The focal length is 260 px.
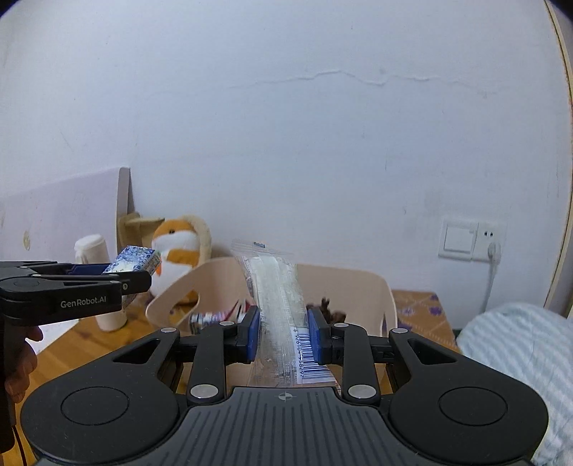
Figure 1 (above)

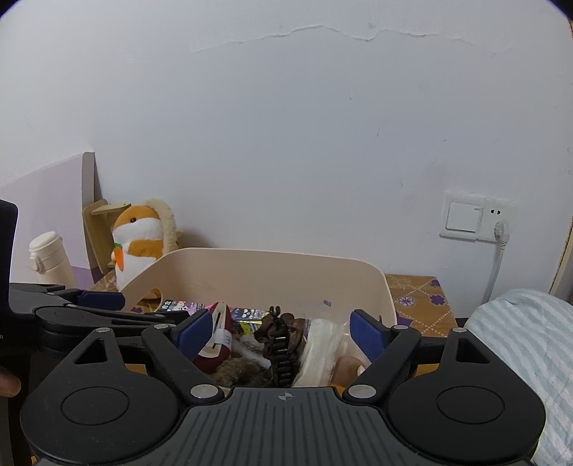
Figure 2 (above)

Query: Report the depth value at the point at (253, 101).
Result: about 42cm
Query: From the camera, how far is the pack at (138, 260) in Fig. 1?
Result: about 22cm
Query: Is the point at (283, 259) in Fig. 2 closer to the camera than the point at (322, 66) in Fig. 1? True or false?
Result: true
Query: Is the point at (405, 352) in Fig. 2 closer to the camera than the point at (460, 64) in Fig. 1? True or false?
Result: true
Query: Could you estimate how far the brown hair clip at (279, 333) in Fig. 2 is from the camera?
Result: about 24cm
